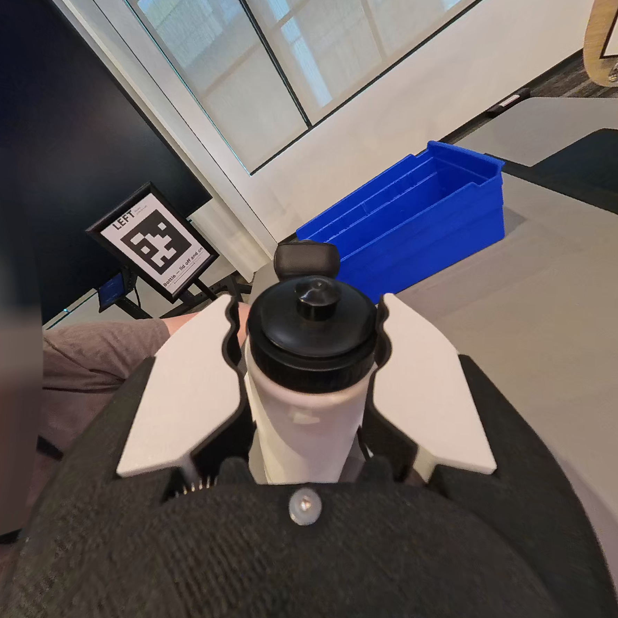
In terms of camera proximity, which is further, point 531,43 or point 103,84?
point 531,43

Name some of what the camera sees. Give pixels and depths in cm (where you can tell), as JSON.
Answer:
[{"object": "blue bin", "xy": [409, 212]}, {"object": "grey table", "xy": [518, 320], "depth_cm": 28.6}, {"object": "black mat", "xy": [590, 151], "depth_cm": 39.4}, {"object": "framed marker sign", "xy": [153, 241], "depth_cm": 91.0}, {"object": "bottle", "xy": [301, 429], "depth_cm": 14.1}, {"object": "black lid", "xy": [312, 338], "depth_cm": 11.9}]

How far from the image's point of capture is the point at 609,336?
0.233m

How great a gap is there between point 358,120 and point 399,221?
8.130ft

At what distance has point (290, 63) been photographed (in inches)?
90.88

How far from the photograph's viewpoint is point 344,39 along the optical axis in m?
2.238

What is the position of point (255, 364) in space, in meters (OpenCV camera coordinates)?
(-0.026, 0.027, 0.135)

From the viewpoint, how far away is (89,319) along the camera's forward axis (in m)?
3.407

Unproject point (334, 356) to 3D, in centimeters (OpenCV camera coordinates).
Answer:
(1.0, 2.0, 11.5)

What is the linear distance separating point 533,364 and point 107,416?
311 millimetres

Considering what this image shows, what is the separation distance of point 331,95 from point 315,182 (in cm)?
70.5

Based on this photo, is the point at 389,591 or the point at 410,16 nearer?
the point at 389,591

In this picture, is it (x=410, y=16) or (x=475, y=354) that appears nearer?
(x=475, y=354)

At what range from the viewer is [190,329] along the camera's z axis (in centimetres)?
10.3

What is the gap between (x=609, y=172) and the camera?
0.350 m

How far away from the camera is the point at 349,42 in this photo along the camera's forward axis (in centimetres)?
224.6

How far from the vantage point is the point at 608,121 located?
1.363 ft

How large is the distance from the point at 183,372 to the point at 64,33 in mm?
1681
